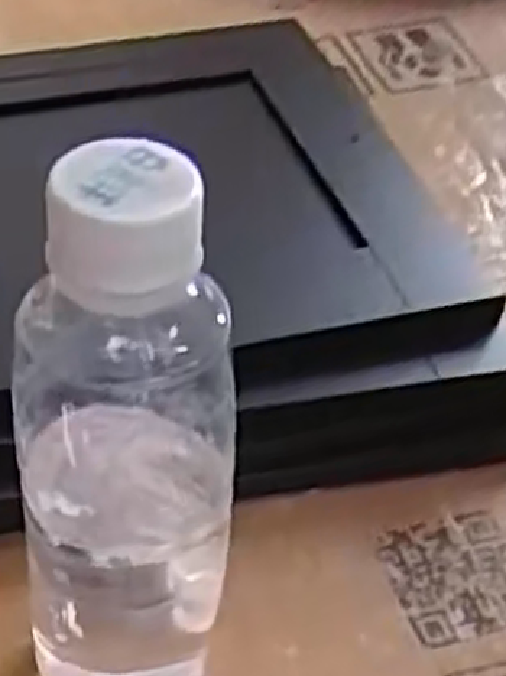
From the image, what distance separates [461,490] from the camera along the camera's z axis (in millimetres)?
423

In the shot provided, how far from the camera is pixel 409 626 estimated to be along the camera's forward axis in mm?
374

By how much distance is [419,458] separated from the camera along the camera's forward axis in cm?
42.0

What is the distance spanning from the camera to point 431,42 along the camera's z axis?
63.5 cm

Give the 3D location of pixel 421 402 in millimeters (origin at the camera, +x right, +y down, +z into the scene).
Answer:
(60, 24, 411)

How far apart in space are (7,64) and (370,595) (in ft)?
0.94

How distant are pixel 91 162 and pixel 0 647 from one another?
189mm

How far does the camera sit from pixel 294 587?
37.8 cm

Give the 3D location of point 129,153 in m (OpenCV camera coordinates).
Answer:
(-0.026, -0.037, 0.236)

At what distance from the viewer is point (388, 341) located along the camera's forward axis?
1.365ft

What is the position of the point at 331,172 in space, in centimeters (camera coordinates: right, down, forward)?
(3.2, -6.8, 48.8)

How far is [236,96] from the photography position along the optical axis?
0.51 meters

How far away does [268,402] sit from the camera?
398 mm

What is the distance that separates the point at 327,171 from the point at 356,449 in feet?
0.45

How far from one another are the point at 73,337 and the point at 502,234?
299 millimetres

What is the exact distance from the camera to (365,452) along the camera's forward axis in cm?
40.9
